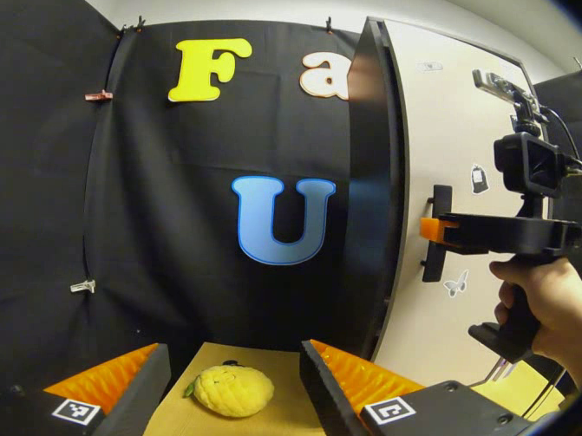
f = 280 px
What's the depth to the surface at (54, 75) (cm)? Leave out the unit.
46.8
What's the depth to the surface at (395, 46) (cm)? Leave out the unit.
37.5
What's the depth to the door at (417, 159) (cm)? Leave out the unit.
38.0
What's the depth to the surface at (354, 127) (cm)? Leave out the unit.
64.0
What's the depth to the surface at (186, 413) (cm)? Leave out the unit.
47.3
